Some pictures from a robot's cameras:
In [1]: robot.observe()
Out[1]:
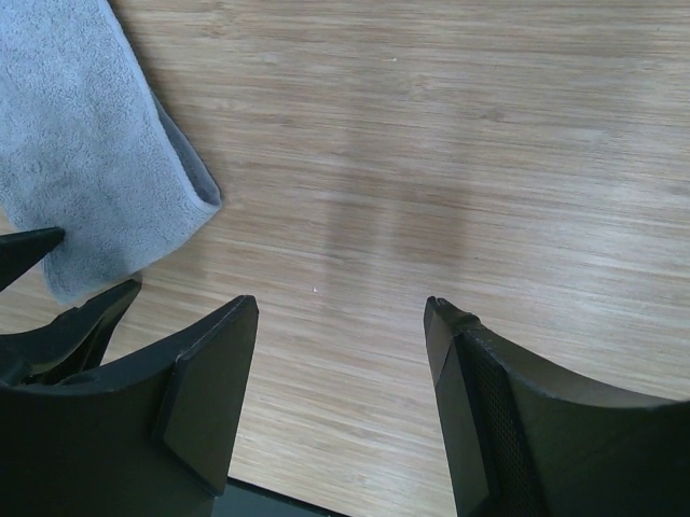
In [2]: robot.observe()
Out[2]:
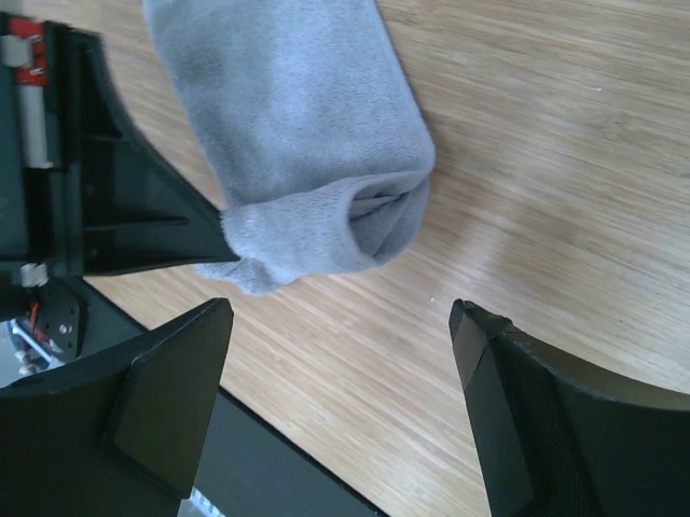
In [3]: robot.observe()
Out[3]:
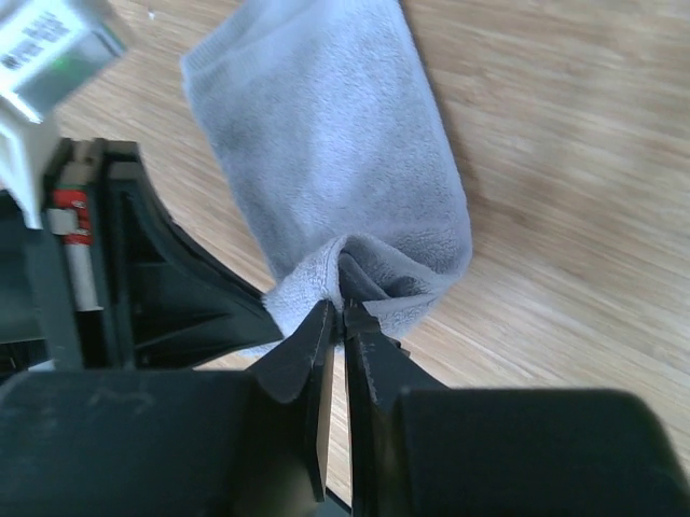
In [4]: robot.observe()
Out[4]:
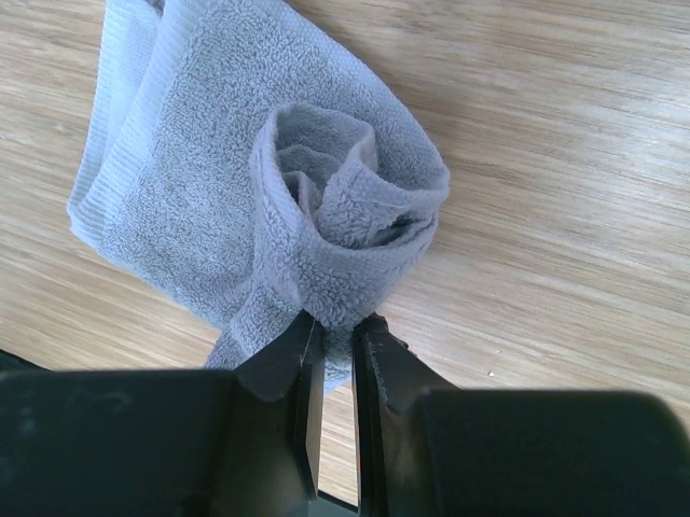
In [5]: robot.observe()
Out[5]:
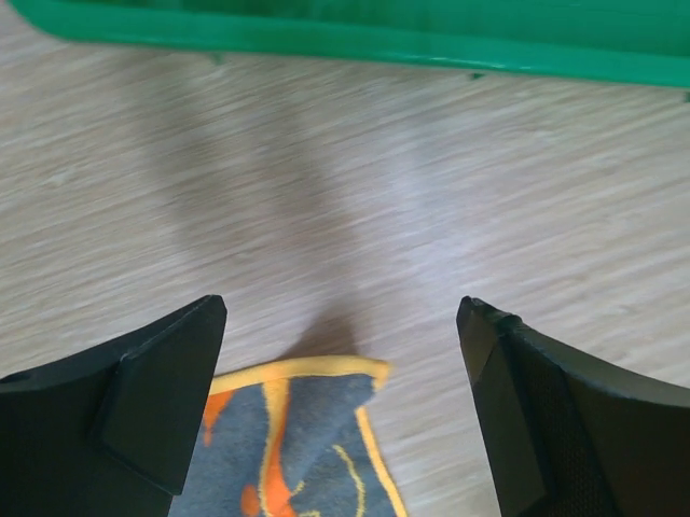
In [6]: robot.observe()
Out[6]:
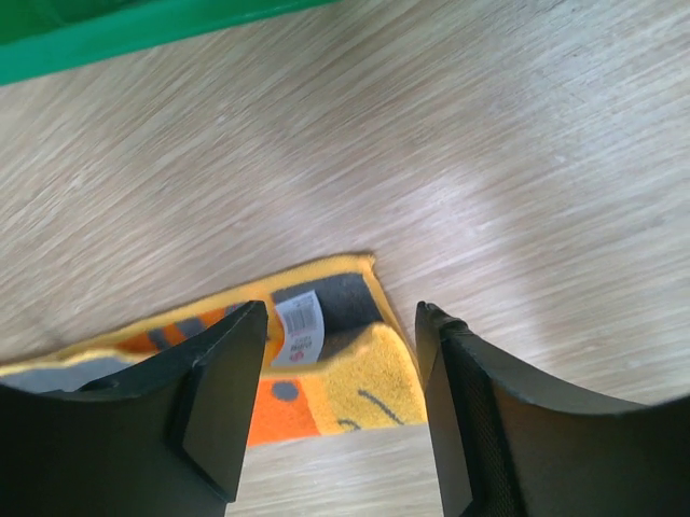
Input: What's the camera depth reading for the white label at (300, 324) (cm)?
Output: 25.7cm.
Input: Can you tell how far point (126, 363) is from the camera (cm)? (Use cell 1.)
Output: 8.6cm.
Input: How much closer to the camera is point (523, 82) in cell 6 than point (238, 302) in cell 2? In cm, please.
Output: 12.5cm.
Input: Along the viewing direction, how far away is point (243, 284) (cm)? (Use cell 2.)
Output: 24.7cm.
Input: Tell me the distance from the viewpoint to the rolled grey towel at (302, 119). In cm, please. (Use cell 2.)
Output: 22.8cm.
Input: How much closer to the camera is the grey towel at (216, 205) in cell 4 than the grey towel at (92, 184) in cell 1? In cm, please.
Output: 6.5cm.
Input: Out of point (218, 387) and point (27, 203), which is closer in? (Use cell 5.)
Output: Point (27, 203).
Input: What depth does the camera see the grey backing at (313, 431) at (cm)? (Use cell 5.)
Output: 26.2cm.
